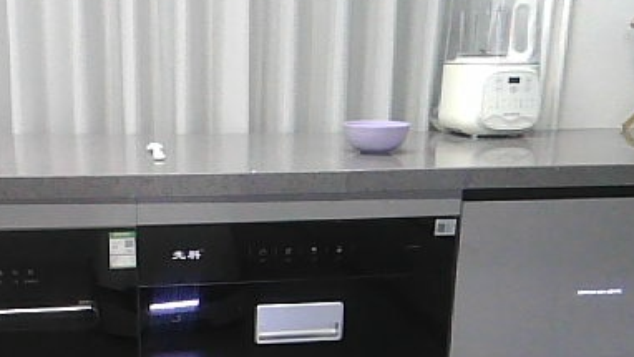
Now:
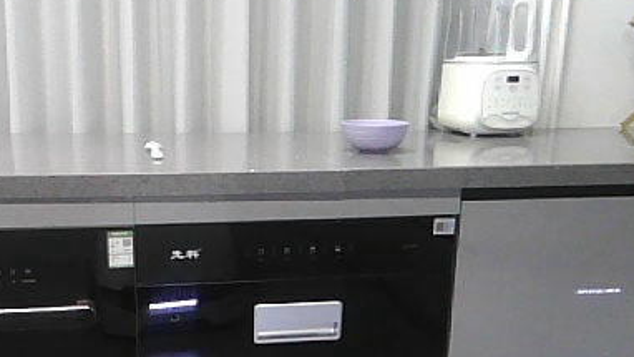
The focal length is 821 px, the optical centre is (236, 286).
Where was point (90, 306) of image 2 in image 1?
[92, 306]
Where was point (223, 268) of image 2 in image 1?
[224, 268]
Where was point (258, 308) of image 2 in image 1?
[259, 308]
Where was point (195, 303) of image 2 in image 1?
[196, 303]
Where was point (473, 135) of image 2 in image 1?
[474, 136]
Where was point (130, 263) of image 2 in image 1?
[132, 263]
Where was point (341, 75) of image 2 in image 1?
[342, 76]
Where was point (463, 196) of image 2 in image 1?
[464, 197]
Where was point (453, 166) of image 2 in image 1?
[454, 167]
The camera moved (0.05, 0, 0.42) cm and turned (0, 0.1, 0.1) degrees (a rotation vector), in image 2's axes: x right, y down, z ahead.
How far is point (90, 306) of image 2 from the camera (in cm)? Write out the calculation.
Match in image 1: (92, 306)
Lens distortion: small
Without the rotation = (92, 306) rotated by (0, -0.1, -0.1) degrees = (91, 306)
Shift in x = 91 - 90 = 1 px, too small to triangulate
Depth by eye ≈ 141.7 cm
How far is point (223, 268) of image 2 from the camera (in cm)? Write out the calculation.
Match in image 1: (224, 268)
Lens distortion: small
Without the rotation = (224, 268) rotated by (0, -0.1, -0.1) degrees = (223, 268)
Shift in x = 223 - 223 = 0 px, too small to triangulate
Depth by eye ≈ 144.5 cm
